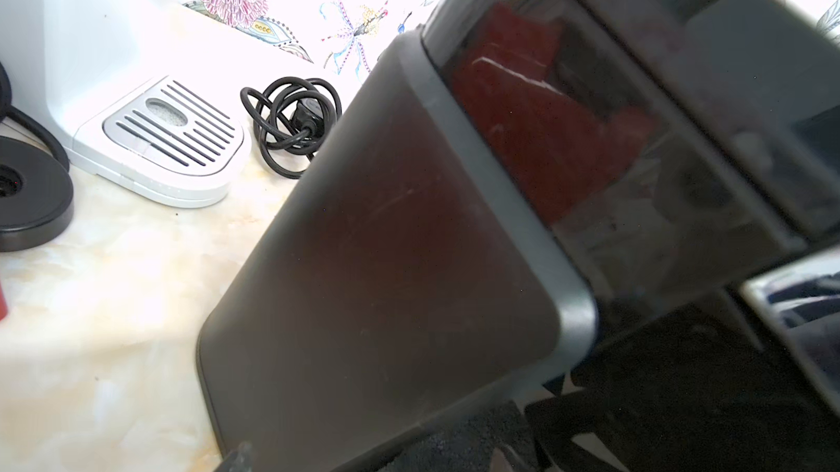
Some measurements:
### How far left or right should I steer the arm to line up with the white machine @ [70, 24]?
155 mm to the left.

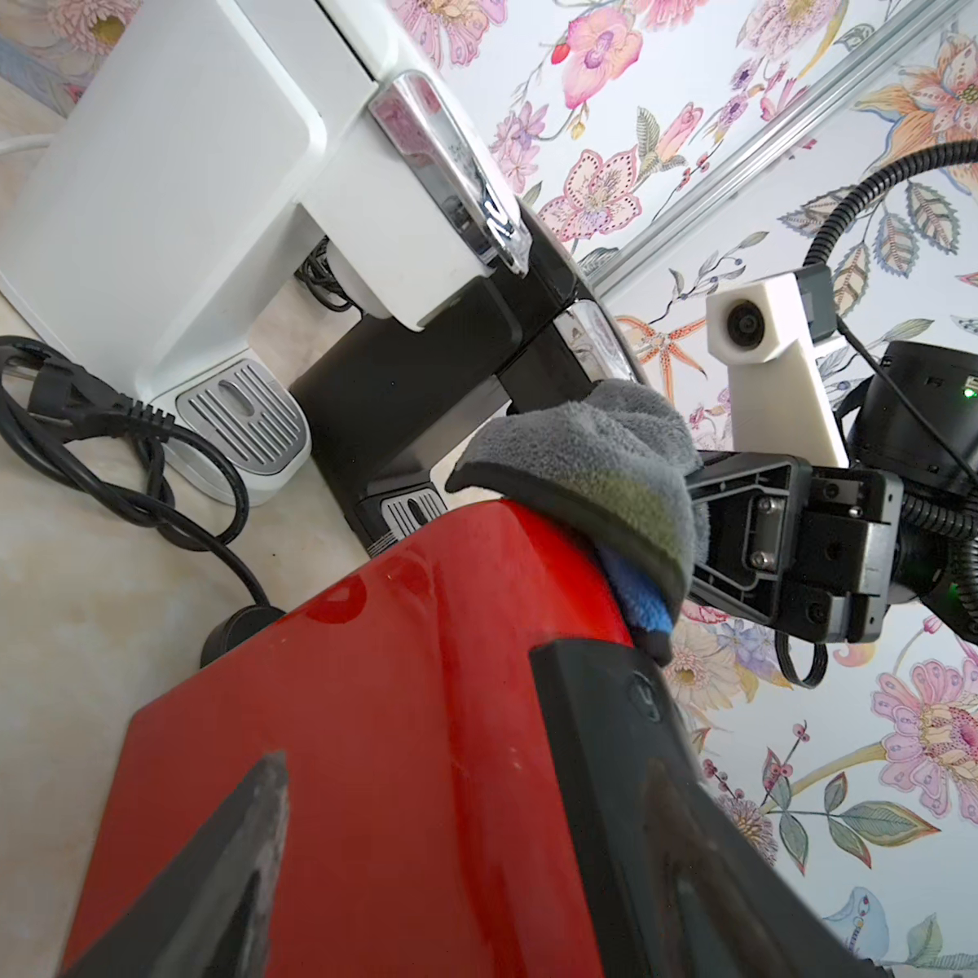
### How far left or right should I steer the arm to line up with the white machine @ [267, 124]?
90 mm to the left.

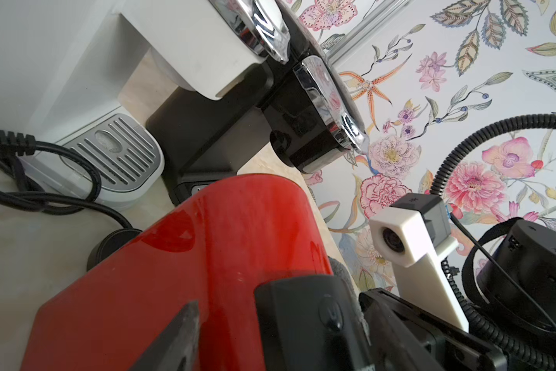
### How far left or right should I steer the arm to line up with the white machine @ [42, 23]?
157 mm to the left.

